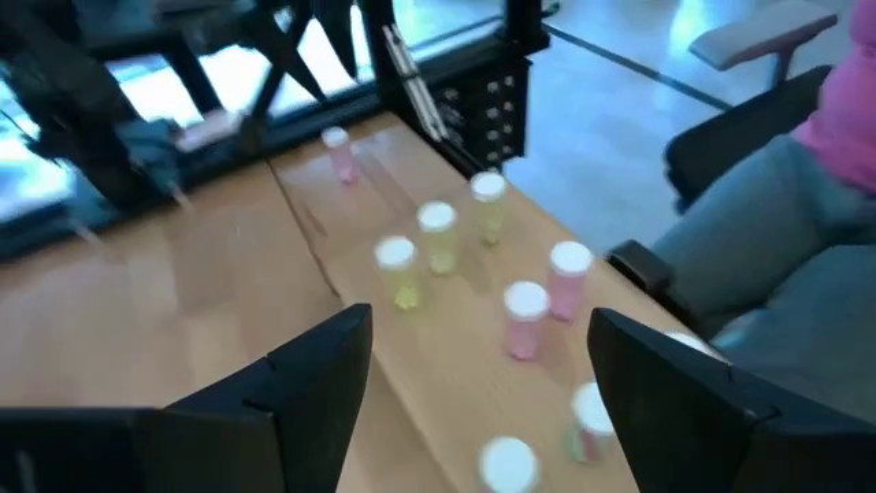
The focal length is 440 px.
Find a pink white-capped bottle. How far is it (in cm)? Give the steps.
Pixel: (336, 138)
Opposite edges: (331, 128), (353, 181)
Apparent span = sqrt((353 - 331)^2 + (181 - 128)^2) = 57 px
Actual span: about 6.9 cm
Distance from the camera = focal length * actual span / apparent span = 440 * 6.9 / 57 = 53.3 cm
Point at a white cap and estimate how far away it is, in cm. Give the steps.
Pixel: (509, 463)
Opposite edges: (481, 464), (537, 464)
Apparent span = 537 - 481 = 56 px
Actual span: about 2.7 cm
Distance from the camera = focal length * actual span / apparent span = 440 * 2.7 / 56 = 21.2 cm
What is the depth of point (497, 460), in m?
0.213
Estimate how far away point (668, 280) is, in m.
0.341
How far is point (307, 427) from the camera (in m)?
0.070
